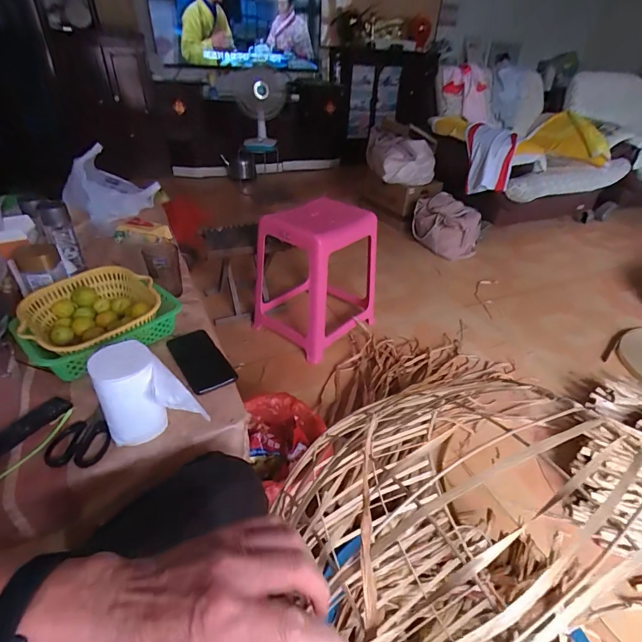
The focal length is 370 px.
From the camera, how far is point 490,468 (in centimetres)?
103.3

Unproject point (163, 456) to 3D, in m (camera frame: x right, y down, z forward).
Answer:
(-0.221, 0.191, 0.526)

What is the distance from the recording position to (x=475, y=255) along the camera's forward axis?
6.510 feet

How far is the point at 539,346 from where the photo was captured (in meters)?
1.396

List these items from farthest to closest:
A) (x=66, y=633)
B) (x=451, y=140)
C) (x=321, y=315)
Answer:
(x=451, y=140) → (x=321, y=315) → (x=66, y=633)

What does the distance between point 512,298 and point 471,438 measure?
91.7cm

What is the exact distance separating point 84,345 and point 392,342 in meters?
1.028

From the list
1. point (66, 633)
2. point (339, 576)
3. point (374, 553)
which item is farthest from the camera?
point (374, 553)

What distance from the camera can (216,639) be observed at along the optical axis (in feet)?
0.769

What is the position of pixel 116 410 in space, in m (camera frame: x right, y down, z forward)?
(-0.269, 0.117, 0.492)

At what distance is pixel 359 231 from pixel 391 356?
45.2 centimetres

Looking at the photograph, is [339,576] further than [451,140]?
No

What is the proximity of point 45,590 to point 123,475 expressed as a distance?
270 mm

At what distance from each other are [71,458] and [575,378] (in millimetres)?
1437

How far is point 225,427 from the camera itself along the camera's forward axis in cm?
56.0

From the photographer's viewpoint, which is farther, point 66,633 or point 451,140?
point 451,140

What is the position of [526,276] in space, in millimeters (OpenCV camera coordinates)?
(1013, -221, 1846)

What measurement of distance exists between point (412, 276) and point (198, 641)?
176.4 cm

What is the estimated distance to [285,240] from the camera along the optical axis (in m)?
1.167

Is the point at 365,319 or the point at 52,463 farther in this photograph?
the point at 365,319

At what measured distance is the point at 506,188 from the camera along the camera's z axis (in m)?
1.874

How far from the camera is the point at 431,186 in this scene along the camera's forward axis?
7.157 ft

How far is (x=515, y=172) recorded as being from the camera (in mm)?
1902
